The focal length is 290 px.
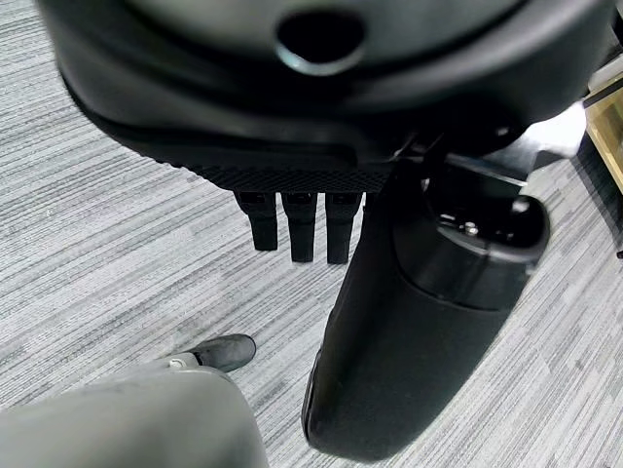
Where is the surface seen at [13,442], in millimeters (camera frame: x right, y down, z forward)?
(-160, 100, 146)

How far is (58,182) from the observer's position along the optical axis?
53.8cm

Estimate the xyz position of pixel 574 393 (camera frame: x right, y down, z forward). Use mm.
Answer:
(744, 440, 882)

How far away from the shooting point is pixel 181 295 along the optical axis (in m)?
0.56

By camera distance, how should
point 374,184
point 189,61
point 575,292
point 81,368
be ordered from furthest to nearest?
1. point 575,292
2. point 81,368
3. point 374,184
4. point 189,61

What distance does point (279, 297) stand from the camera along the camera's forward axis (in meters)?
0.62

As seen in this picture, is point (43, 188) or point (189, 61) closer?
point (189, 61)

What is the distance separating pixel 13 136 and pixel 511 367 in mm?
1216

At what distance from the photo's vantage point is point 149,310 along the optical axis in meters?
0.55

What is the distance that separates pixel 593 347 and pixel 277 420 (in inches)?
40.96

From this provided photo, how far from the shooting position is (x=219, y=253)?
59.7 cm

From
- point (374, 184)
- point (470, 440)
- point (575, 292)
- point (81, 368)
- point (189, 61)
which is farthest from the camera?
point (575, 292)

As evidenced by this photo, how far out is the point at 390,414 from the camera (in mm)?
69

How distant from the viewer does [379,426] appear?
0.234ft

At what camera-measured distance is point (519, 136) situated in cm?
5.2

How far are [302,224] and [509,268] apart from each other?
12.2 cm

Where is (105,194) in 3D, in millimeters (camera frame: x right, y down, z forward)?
(-416, -97, 558)

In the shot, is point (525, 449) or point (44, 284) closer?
point (44, 284)

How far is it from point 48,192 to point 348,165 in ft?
2.28

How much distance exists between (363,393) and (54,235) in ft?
2.21

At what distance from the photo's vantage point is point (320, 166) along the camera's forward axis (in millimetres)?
62

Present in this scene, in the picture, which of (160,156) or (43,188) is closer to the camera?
(160,156)

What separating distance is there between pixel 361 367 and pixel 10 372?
690 mm
